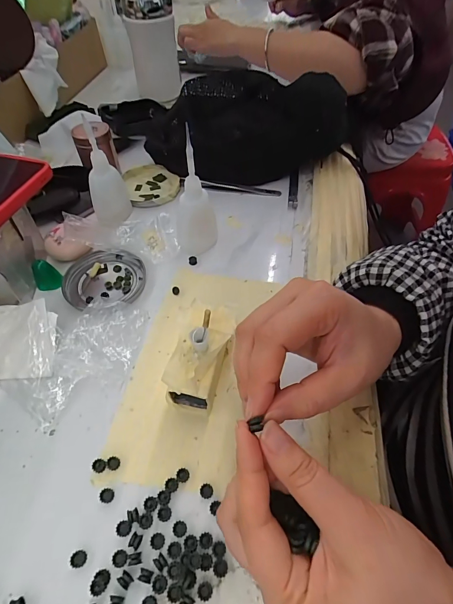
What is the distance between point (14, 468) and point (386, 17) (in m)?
0.72

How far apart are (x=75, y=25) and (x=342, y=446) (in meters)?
0.75

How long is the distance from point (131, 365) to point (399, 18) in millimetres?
639

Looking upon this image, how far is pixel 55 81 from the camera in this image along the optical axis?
1.704 ft

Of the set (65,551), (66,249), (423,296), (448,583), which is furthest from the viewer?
(66,249)

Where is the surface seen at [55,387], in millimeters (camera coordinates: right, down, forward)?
(-134, 67, 263)

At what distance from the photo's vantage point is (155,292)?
333 mm

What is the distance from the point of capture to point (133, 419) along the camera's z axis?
0.846 ft

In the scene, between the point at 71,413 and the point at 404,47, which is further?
the point at 404,47

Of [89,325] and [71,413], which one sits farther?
[89,325]

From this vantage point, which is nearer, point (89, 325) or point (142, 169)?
point (89, 325)

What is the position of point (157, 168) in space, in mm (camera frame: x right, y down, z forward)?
(-93, -179, 451)

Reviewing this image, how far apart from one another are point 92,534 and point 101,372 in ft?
0.36

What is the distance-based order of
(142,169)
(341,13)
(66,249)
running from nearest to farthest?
(66,249)
(142,169)
(341,13)

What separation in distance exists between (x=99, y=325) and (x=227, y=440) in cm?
14.4

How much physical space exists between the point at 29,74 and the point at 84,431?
519 mm

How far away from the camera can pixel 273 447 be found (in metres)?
0.16

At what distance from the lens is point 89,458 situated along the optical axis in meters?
0.24

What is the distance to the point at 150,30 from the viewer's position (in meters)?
0.52

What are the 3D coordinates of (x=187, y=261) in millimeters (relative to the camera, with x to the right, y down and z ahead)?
(-41, -43, 353)

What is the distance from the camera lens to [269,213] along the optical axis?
16.10 inches

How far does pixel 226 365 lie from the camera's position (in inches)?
11.18

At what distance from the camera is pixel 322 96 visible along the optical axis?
1.298 feet
